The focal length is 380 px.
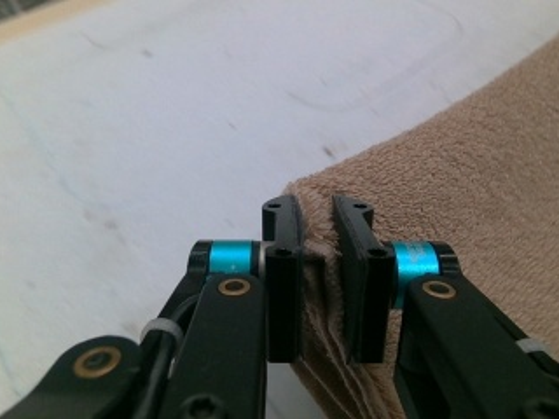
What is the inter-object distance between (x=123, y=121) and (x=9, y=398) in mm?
149

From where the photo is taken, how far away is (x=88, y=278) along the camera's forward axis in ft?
0.534

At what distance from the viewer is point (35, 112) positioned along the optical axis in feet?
0.758

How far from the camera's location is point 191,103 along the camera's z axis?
0.229 metres

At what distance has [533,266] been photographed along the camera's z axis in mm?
131

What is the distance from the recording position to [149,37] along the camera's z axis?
0.276 meters

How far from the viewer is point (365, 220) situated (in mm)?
100

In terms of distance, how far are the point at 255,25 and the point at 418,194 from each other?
0.652ft

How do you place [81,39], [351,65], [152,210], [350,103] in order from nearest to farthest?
[152,210]
[350,103]
[351,65]
[81,39]

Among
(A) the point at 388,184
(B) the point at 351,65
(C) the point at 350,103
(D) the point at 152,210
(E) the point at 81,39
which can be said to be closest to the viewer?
(A) the point at 388,184

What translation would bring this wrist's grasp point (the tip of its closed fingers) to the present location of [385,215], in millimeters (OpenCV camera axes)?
(29, -5, 24)

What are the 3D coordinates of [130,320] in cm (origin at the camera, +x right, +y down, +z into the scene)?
(-6.0, 4.4, 15.1)

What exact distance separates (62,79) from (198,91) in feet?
0.315

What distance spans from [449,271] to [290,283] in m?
0.033

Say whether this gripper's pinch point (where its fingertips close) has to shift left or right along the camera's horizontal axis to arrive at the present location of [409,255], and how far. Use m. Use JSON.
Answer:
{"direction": "right", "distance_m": 0.019}

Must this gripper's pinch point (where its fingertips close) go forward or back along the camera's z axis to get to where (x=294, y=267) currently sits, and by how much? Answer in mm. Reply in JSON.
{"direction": "back", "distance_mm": 35}

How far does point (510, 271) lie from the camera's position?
12.9 centimetres

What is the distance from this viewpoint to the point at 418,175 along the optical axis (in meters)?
0.153

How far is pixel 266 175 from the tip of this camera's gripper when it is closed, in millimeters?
84

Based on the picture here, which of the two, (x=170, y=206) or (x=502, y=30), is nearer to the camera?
(x=170, y=206)

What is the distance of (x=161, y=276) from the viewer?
16.2 cm

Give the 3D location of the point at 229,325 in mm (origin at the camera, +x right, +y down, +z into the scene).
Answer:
(-8, 18, 60)

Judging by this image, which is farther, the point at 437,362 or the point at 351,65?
the point at 351,65

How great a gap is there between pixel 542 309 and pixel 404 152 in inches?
3.00

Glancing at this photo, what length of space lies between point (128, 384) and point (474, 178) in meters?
0.151

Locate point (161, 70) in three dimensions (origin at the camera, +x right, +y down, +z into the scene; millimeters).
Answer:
(-79, -92, 251)
